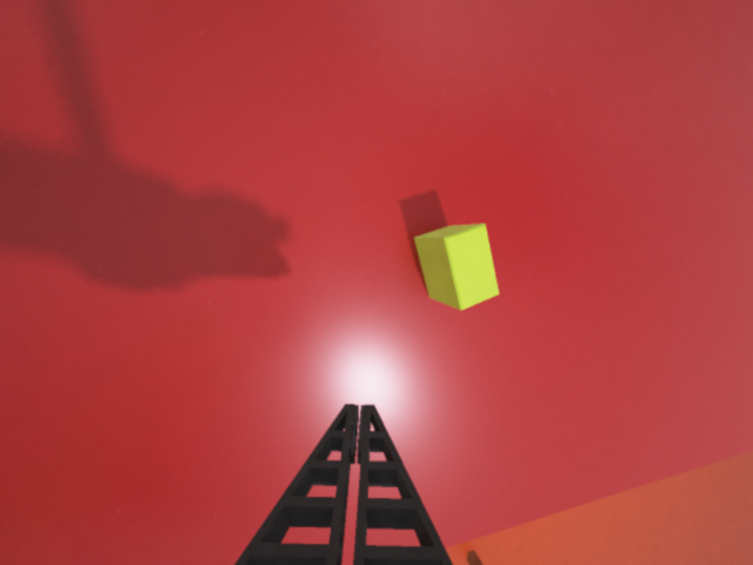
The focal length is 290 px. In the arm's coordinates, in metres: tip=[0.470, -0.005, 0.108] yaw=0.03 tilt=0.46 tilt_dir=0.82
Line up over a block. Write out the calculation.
Block: pixel (458, 265)
Spot straight below the gripper: (327, 341)
Offset right in the picture ≈ 0.082 m
Offset up in the picture ≈ 0.062 m
Picture right, in the arm's axes = (cos(yaw), sin(yaw)) = (cos(0.03), sin(0.03)) = (1.000, 0.030)
Picture up, in the arm's axes = (-sin(yaw), cos(yaw)) = (-0.030, 1.000)
Move = offset right × picture right + offset up × picture up = 0.082 × (1.000, 0.030) + 0.062 × (-0.030, 1.000) = (0.080, 0.064) m
Target = tip + move = (0.470, -0.005) + (0.080, 0.064) = (0.550, 0.059) m
Length of the move = √(0.080² + 0.064²) = 0.102 m
Lined up already (within 0.02 m)? 0.102 ≥ 0.02, so no
